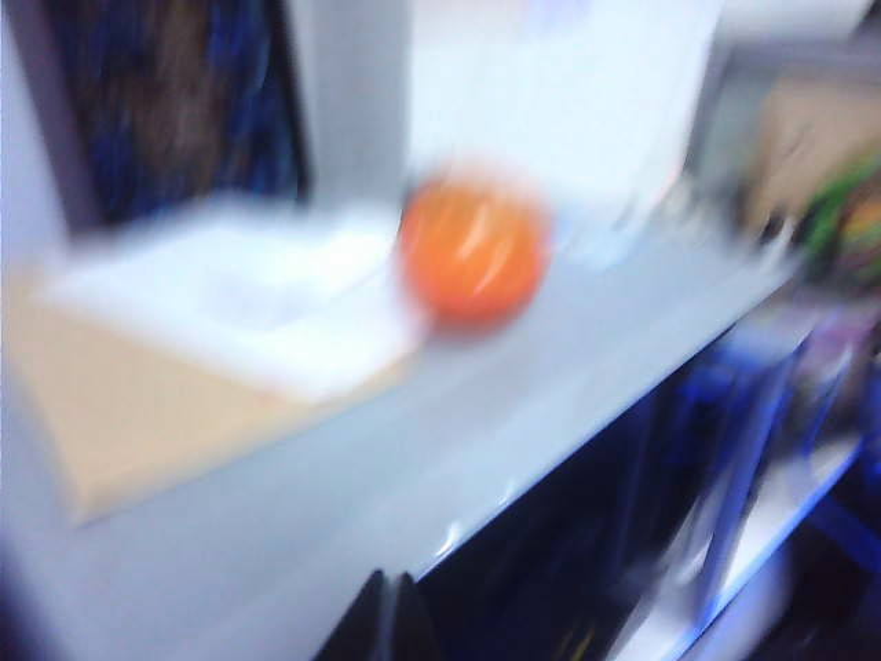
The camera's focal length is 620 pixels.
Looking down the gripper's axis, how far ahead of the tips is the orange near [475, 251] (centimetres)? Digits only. 19.2
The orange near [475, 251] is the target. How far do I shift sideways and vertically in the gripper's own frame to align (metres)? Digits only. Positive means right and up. 0.018, -0.022
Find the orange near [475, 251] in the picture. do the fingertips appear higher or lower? lower
